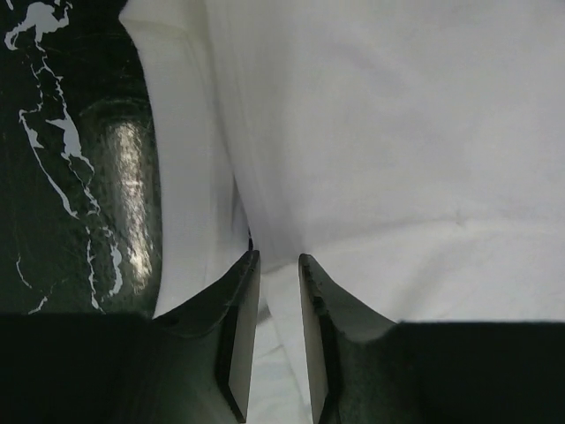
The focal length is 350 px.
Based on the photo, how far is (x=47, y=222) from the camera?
0.462ft

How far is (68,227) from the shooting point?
0.14m

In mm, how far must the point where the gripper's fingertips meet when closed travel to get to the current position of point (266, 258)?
16

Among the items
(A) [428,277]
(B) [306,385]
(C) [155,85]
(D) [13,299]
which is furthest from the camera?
(B) [306,385]

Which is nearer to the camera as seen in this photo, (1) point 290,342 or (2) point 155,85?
(2) point 155,85

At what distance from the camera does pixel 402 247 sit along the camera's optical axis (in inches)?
6.73

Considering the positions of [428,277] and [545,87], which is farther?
[428,277]

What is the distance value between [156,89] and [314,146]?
0.07 meters

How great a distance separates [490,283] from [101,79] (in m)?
0.21

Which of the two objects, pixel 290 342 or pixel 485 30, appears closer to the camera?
pixel 485 30

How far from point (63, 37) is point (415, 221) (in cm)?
16.0

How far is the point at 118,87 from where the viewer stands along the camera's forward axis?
0.12 metres

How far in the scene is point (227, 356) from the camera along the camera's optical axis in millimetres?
74

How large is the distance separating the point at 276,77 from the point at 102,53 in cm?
6.2

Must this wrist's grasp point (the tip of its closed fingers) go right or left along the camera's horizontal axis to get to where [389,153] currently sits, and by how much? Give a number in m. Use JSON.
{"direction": "right", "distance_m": 0.048}

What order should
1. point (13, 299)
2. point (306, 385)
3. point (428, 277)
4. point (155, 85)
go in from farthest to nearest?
point (306, 385), point (428, 277), point (13, 299), point (155, 85)

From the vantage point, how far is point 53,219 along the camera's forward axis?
0.462 ft

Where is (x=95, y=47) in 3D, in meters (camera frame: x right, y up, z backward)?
(-0.066, 0.059, -0.119)

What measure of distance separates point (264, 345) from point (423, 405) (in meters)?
0.16

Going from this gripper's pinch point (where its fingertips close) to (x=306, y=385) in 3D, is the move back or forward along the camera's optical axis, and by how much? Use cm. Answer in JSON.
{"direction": "forward", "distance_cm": 5.2}

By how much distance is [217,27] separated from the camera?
12.3 centimetres

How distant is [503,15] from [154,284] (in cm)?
18.5

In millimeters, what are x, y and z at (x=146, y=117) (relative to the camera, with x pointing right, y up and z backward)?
(-53, 37, -131)

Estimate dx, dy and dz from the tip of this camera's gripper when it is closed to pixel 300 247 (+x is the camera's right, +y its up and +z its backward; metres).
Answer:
(0.010, 0.004, -0.014)

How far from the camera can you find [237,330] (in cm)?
9.0

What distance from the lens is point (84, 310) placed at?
0.526 ft

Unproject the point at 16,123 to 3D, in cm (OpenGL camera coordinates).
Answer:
(-9.8, 3.4, -12.4)
